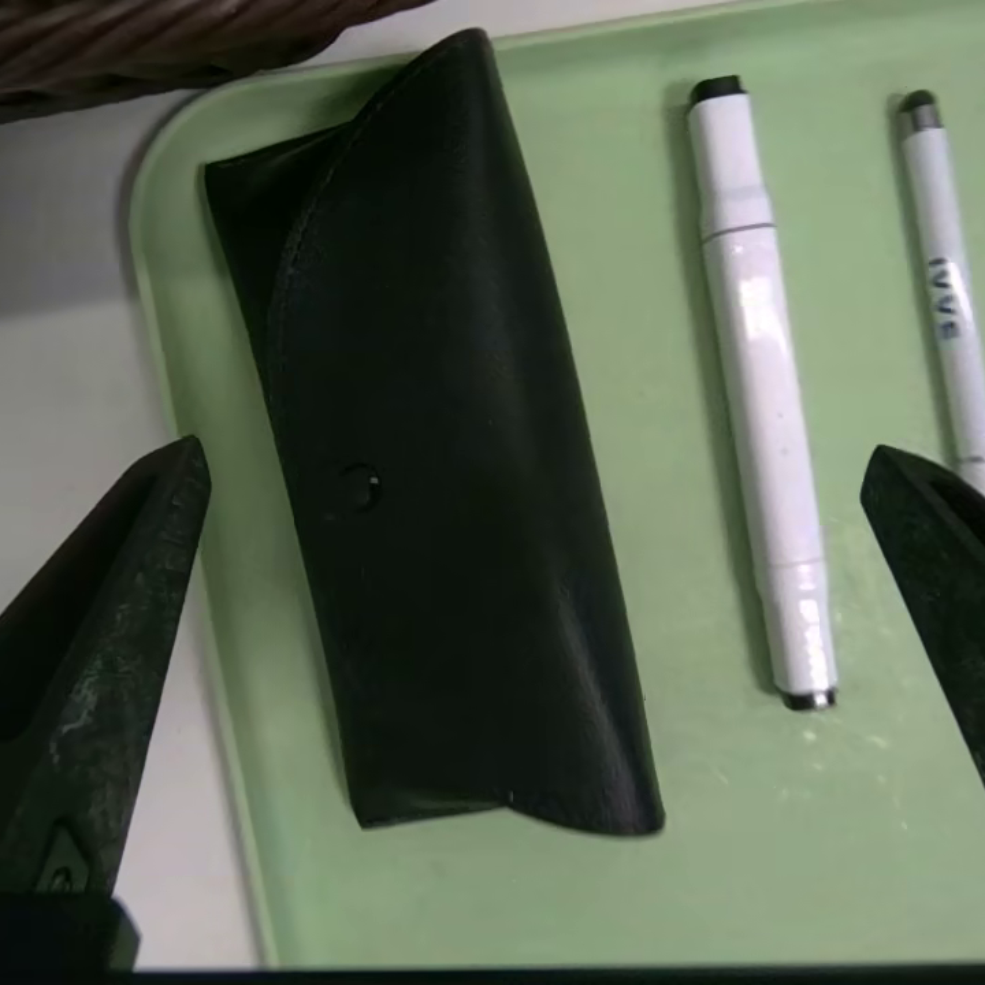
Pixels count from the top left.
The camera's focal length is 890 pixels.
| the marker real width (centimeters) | 1.7 |
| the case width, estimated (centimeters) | 6.5 |
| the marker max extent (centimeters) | 15.2 |
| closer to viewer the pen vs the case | case |
